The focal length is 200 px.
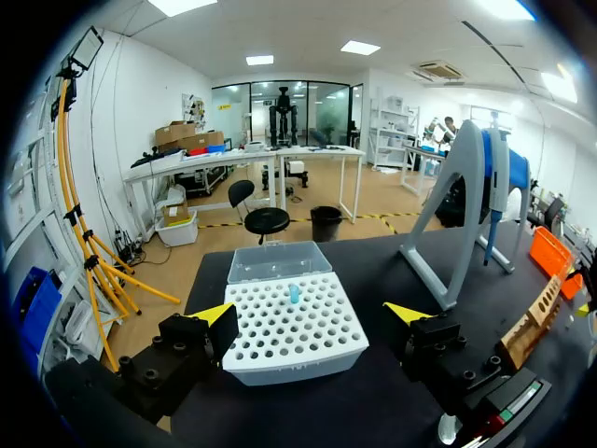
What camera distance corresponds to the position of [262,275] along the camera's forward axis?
0.293 meters

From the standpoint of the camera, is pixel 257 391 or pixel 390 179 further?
pixel 390 179

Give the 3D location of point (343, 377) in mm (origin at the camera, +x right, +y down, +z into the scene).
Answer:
(39, 159, 174)

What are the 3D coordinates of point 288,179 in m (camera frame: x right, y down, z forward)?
(-0.333, -0.923, 3.296)

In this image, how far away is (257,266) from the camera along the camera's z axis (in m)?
0.306

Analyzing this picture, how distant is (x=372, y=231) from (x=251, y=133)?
4702 mm

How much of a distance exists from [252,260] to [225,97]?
5.863 m

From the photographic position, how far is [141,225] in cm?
158.3

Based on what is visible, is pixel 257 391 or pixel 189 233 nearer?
pixel 257 391

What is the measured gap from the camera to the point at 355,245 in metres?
0.391

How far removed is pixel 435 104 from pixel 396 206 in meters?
3.911

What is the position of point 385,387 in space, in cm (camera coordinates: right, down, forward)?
(8.6, 17.0, 15.7)

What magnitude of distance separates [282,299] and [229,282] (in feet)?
0.229

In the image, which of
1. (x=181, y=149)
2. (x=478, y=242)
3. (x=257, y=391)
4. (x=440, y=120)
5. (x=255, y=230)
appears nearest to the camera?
(x=257, y=391)

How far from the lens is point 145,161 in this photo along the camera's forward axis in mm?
1279

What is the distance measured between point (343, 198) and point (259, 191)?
1208 millimetres

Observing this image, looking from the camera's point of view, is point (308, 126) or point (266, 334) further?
point (308, 126)

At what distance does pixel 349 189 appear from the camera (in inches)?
114.51

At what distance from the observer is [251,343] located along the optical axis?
0.480ft

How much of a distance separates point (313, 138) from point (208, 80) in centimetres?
349.5

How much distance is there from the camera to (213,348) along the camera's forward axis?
0.233 feet

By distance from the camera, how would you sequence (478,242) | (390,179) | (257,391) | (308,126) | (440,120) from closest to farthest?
(257,391) < (478,242) < (440,120) < (390,179) < (308,126)

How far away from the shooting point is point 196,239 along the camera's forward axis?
5.667 feet
